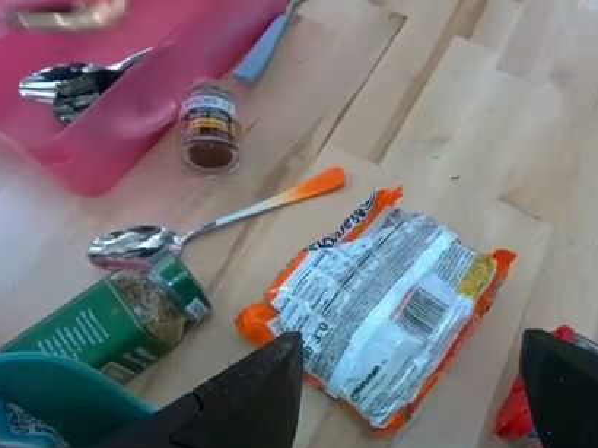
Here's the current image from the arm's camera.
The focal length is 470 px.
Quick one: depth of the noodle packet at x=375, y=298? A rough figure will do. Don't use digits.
Twenty-six centimetres
